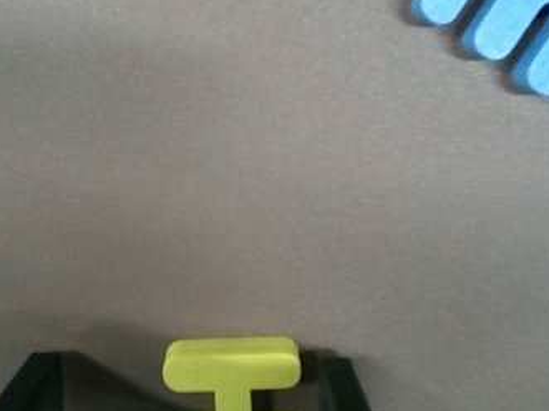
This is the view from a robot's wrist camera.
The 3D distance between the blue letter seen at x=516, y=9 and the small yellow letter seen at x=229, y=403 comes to 4.1 inches.
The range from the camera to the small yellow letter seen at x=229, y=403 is 5.9 inches.
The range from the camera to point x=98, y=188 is 5.7 inches.
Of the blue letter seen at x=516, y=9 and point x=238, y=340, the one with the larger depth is point x=238, y=340.
